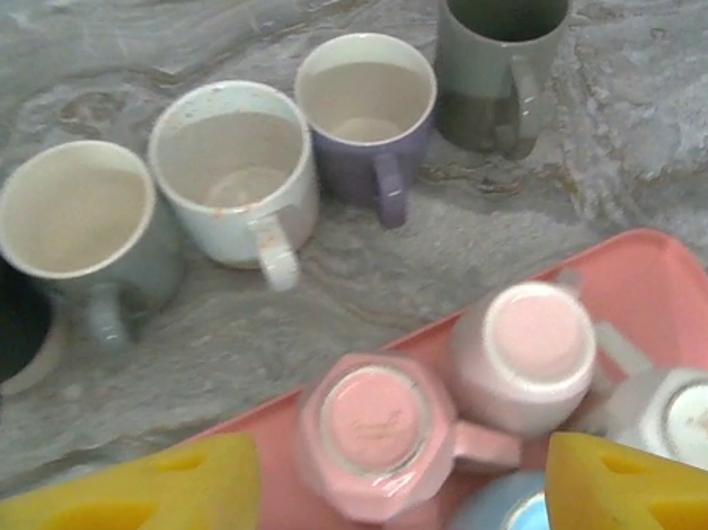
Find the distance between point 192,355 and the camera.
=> Somewhere near 396 mm.
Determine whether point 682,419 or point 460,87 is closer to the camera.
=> Point 682,419 is closest.
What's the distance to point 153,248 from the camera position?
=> 334 mm.
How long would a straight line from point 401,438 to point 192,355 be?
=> ~182 mm
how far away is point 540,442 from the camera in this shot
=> I'd say 337 mm.
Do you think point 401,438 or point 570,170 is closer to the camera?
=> Going with point 401,438.
